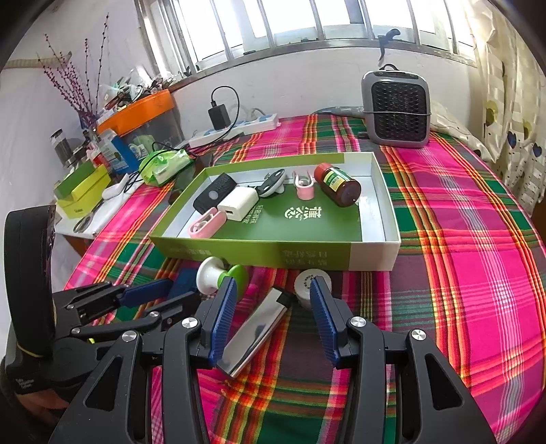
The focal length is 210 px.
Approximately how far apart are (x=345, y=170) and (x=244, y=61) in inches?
19.27

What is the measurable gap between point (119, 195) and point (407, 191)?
2.079 feet

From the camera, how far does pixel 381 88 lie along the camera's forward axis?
23.0 cm

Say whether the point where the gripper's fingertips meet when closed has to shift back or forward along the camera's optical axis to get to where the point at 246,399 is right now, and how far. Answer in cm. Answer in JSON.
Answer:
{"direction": "back", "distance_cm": 2.6}

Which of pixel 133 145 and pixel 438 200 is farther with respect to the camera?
pixel 133 145

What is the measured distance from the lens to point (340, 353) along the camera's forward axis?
6.6 cm

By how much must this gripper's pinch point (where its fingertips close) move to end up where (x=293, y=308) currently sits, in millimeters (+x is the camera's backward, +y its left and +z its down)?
(-18, -15, 23)

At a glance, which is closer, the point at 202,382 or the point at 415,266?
the point at 202,382

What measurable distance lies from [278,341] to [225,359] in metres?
0.04

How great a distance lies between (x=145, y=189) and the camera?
40.4cm

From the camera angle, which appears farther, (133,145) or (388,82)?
(133,145)

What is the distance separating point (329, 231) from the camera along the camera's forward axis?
193mm

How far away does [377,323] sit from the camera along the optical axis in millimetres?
121

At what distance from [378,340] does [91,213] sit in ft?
2.13

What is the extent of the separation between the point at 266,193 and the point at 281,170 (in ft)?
0.13

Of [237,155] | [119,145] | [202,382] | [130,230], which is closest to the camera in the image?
[202,382]

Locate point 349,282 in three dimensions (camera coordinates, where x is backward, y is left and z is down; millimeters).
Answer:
(-151, -61, 41)

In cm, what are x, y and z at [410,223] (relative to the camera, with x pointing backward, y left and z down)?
(-17.3, -13.6, -0.5)

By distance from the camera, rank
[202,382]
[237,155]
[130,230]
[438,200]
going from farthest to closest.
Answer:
[237,155] → [130,230] → [438,200] → [202,382]

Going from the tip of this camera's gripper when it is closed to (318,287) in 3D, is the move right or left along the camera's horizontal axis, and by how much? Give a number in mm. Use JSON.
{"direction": "right", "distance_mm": 24}

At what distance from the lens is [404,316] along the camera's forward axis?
117 mm

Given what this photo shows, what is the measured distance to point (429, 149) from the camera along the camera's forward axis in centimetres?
26.8

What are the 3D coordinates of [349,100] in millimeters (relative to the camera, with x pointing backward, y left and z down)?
(-467, -213, -349)

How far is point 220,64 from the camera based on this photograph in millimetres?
474

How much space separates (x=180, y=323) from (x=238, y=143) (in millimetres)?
441

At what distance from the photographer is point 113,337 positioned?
0.09 metres

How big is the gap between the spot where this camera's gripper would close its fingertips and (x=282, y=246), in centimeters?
3.5
